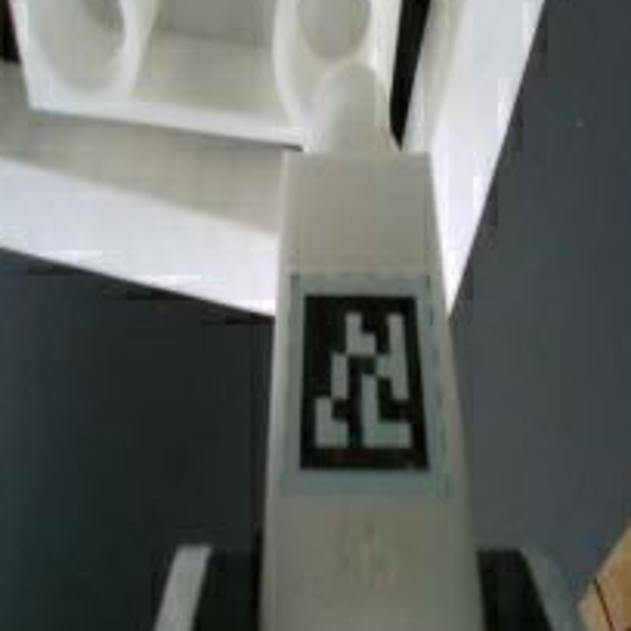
I need to know if pixel <143, 63> is closer than 0.29 m to the camera. Reply YES or NO. YES
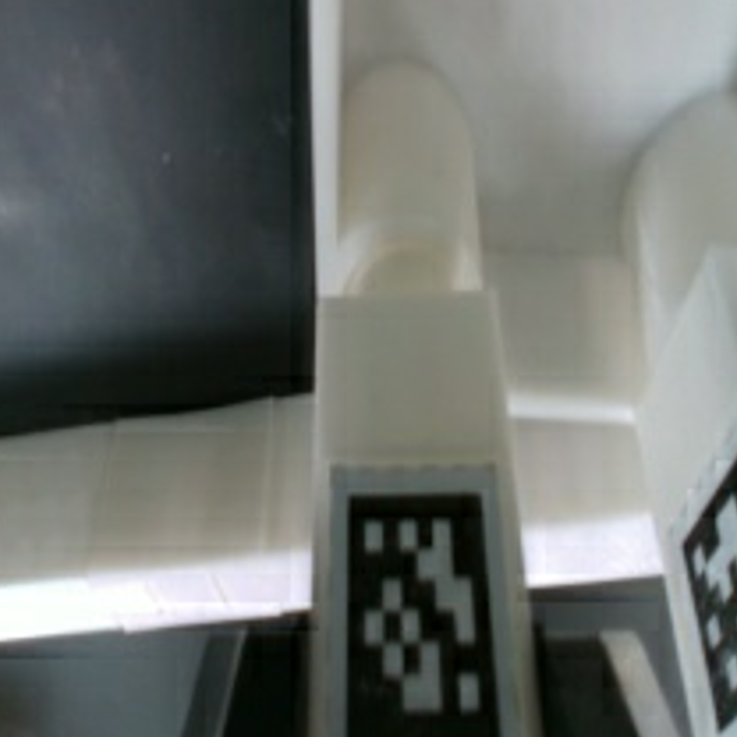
I need to know if pixel <182, 667> is closer than 0.1 m to the camera. Reply YES or NO. NO
